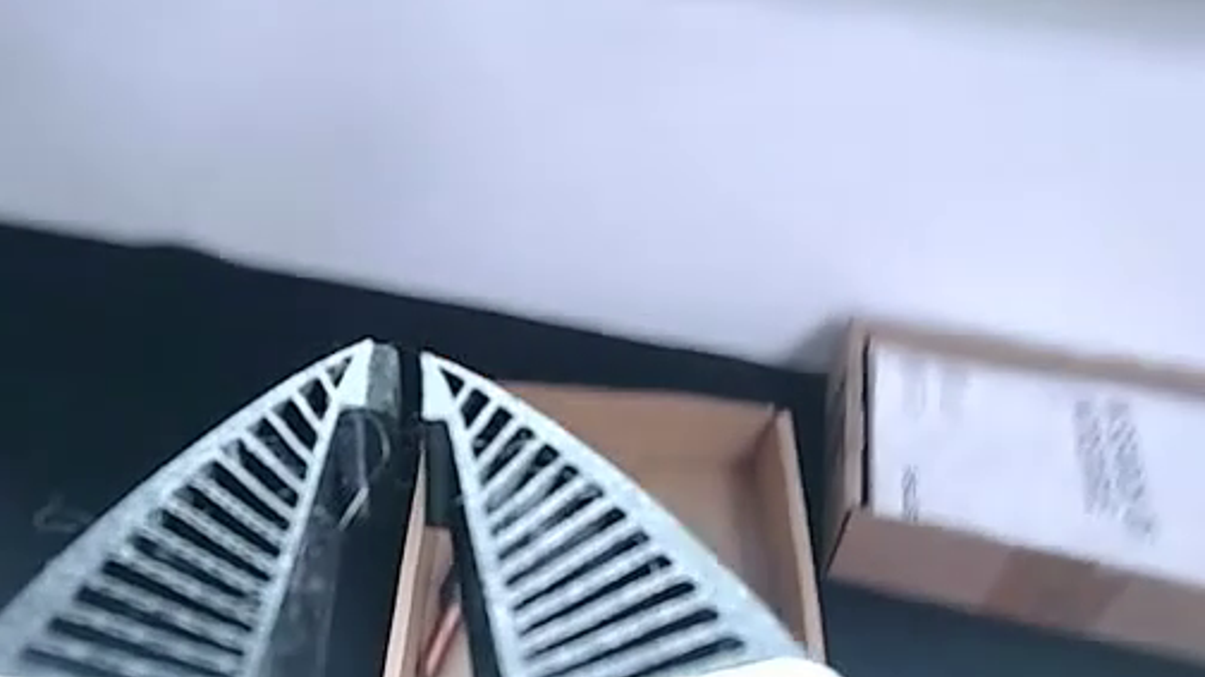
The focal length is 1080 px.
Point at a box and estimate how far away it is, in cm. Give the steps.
Location: (1014, 482)
Edges: (1006, 618), (1051, 349)
Apparent size = √((1051 − 1006)² + (618 − 349)²) = 273 px
True size ≈ 12.3 cm
Depth = focal length × true size ÷ apparent size = 1080 × 12.3 ÷ 273 = 48.7 cm
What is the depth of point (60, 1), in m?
0.530
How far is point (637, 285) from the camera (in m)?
0.537
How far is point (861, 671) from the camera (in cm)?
42.7
